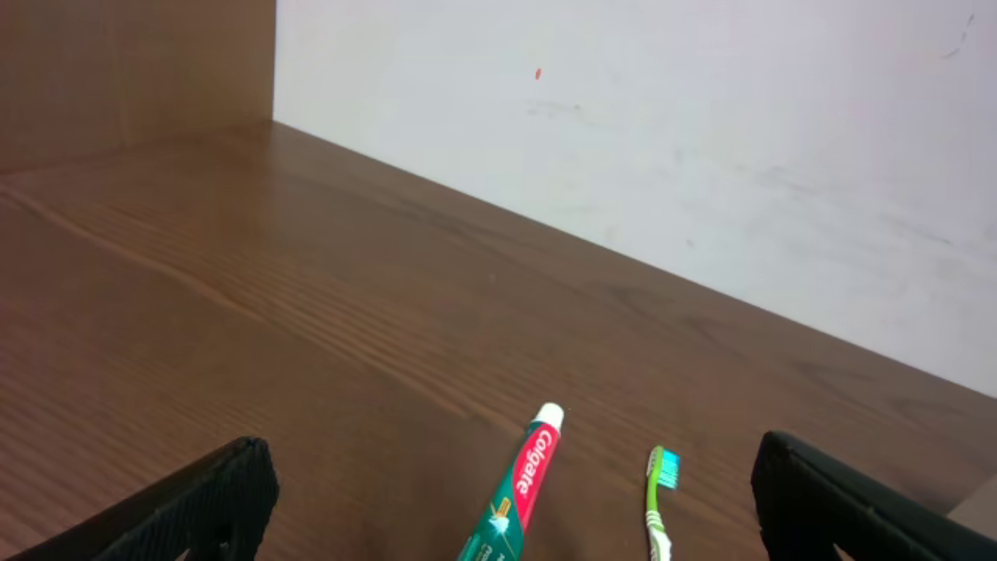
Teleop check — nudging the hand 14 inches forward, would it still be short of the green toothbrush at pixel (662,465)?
No
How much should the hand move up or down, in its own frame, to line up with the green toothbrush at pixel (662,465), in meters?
Down: 0.181 meters
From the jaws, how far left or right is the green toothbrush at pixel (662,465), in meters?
Right: 0.106 meters
